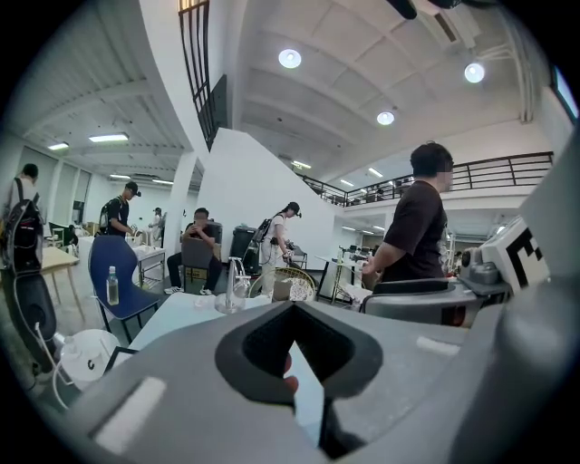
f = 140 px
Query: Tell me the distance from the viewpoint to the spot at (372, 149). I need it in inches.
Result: 178.3 inches
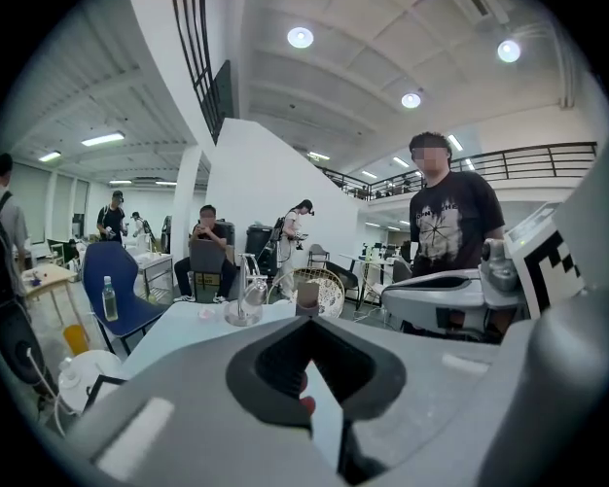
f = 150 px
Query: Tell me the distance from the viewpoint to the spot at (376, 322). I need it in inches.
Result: 63.4 inches
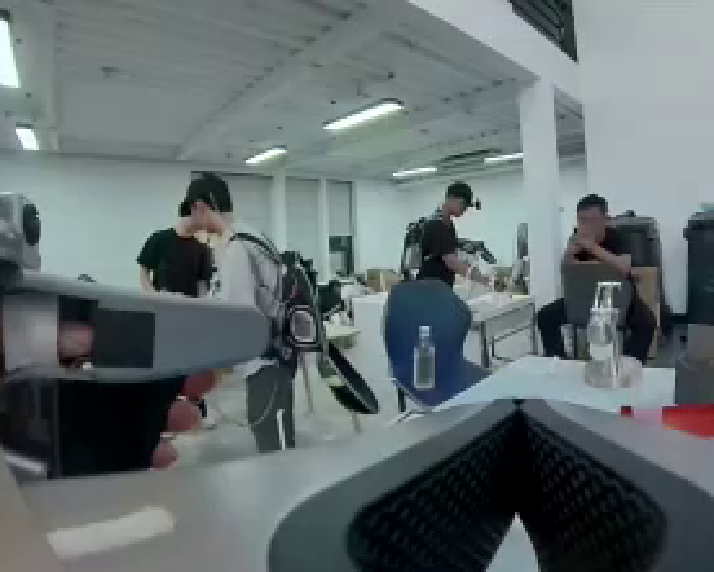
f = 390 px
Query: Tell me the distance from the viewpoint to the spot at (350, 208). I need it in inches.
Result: 248.7 inches
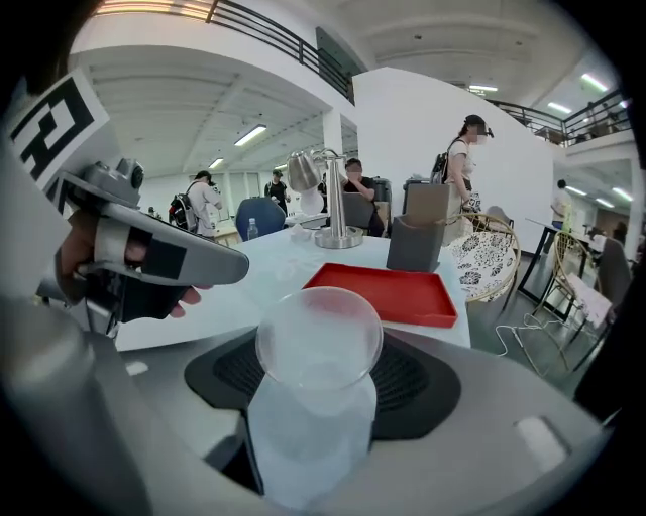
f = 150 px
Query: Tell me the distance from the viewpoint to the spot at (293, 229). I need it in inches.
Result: 19.3 inches
